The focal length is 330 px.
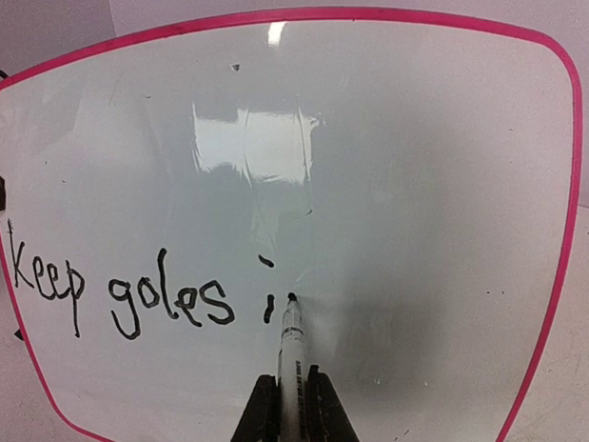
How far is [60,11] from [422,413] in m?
0.887

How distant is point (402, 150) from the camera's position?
4.89 inches

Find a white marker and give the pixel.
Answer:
(290, 342)

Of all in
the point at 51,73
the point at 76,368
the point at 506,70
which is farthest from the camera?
the point at 76,368

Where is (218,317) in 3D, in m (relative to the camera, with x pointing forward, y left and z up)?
(0.151, 0.037, -0.047)

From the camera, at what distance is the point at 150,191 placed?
0.141 meters

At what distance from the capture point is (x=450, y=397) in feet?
0.480

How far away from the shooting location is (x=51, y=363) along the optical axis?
0.182 metres

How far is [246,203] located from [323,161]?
3.6cm

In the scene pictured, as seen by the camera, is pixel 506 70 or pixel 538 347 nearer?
pixel 506 70

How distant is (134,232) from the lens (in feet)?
0.482

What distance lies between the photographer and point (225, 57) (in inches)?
4.87

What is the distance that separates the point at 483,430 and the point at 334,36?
0.227 m

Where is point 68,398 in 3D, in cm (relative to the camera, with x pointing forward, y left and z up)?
(18.9, 17.8, -13.9)

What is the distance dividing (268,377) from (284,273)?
2.40 inches

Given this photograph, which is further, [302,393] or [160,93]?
[160,93]

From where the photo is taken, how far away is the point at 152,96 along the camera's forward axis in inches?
5.15

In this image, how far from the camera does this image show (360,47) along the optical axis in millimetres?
117
